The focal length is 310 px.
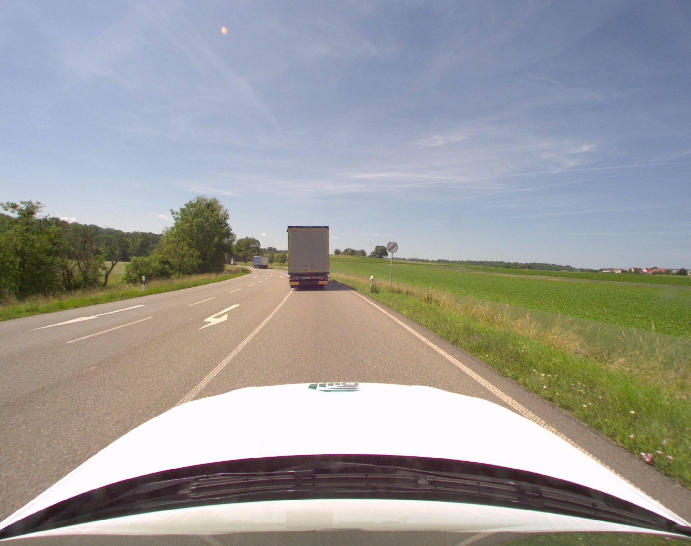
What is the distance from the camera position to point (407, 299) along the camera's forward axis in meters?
13.1

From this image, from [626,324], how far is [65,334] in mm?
25221

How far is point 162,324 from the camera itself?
26.3ft

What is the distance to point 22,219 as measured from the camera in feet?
58.6

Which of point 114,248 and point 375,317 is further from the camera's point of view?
point 114,248

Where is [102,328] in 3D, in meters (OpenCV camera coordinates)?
(-6.13, 1.38, 7.61)

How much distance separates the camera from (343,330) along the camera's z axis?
7411mm

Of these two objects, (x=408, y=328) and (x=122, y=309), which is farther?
(x=122, y=309)

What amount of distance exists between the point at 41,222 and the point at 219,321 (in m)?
21.8

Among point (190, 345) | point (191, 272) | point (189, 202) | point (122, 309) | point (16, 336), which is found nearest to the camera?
point (190, 345)

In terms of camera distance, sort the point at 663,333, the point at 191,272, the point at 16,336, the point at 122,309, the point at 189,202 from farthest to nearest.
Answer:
1. the point at 189,202
2. the point at 191,272
3. the point at 663,333
4. the point at 122,309
5. the point at 16,336

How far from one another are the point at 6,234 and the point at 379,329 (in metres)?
20.5

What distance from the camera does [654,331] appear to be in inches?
611

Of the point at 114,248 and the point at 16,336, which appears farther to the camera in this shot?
the point at 114,248

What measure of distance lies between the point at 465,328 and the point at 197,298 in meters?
12.4

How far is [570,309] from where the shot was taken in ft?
80.3

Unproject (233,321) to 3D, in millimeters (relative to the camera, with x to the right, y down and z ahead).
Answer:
(-3232, 1354, 8844)

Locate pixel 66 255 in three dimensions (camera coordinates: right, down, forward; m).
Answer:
(-20.33, -1.27, 21.63)

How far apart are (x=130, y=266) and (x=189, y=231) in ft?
84.3

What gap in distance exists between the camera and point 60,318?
8977 millimetres

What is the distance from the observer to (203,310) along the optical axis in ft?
35.2

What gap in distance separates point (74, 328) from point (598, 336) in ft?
56.7

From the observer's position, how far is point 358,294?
16794 mm
